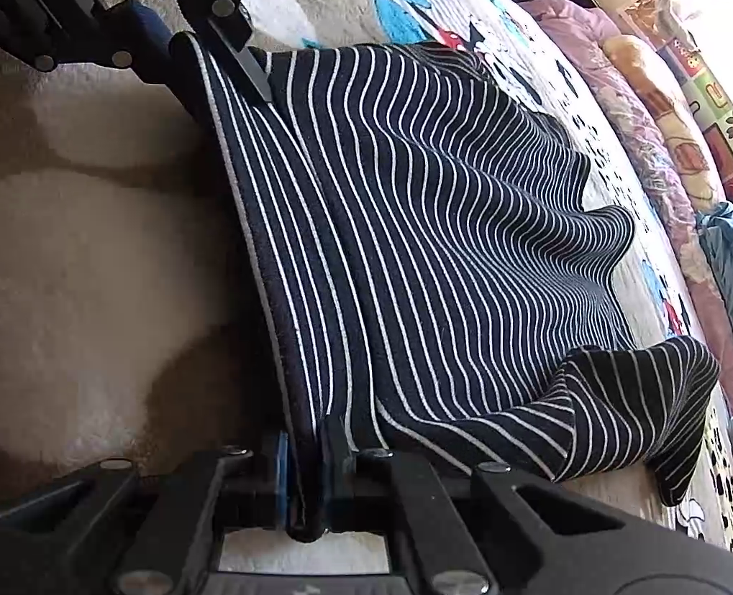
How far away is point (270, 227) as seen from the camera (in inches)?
7.11

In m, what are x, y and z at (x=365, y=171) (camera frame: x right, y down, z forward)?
(0.000, -0.058, 0.242)

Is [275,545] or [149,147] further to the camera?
[149,147]

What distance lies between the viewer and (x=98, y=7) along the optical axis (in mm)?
137

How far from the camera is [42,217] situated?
13.3 cm

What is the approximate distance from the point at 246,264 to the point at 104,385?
0.070 meters

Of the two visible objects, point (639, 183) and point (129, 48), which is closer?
point (129, 48)

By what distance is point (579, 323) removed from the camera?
0.354 meters

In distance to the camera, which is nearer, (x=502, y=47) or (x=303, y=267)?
(x=303, y=267)

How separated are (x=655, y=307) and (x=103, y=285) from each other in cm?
68.7

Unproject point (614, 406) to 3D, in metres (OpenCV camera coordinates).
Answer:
(0.132, 0.056, 0.258)

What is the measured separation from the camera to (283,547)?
142mm

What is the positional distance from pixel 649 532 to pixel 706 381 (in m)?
0.324

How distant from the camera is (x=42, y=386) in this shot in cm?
11.5

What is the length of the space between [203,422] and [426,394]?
0.094 meters

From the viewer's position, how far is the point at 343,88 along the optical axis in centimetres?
25.1

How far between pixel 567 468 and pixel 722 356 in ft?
3.790

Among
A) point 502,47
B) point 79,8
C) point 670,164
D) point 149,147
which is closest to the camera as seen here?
point 79,8

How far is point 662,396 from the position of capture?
26.6 centimetres

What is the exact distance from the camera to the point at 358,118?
0.250m

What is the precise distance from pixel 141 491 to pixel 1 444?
0.168ft

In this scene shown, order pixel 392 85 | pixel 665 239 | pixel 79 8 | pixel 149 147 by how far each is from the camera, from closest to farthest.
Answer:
pixel 79 8
pixel 149 147
pixel 392 85
pixel 665 239

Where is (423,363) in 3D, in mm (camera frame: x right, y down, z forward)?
(23, 26, 213)
